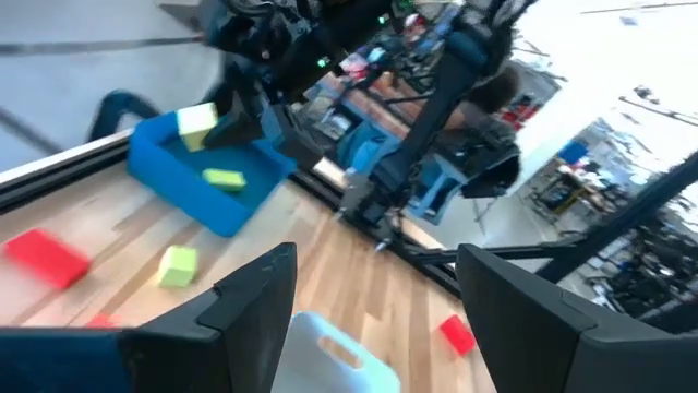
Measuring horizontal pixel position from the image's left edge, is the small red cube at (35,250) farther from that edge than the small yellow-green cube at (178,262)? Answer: no
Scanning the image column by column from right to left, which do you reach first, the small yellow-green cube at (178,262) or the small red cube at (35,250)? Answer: the small yellow-green cube
